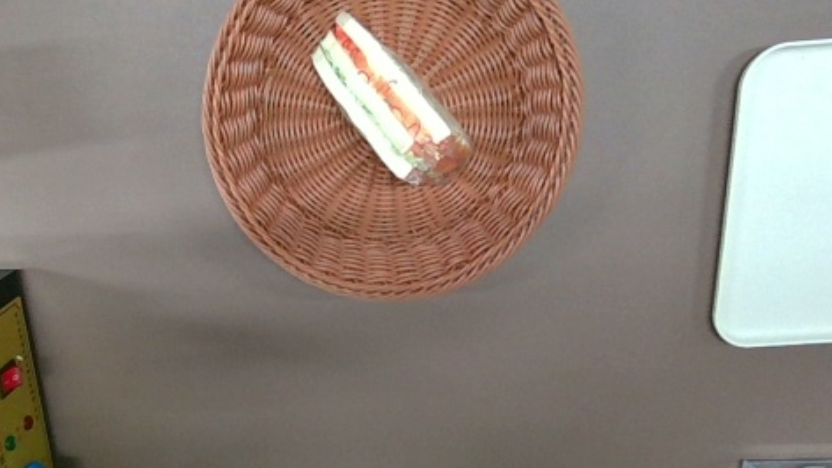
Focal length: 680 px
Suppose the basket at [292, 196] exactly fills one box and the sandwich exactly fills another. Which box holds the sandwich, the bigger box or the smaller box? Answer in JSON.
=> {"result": "the smaller box"}
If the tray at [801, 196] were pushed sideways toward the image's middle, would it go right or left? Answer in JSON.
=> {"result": "left"}
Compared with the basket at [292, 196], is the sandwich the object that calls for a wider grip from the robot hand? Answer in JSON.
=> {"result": "no"}
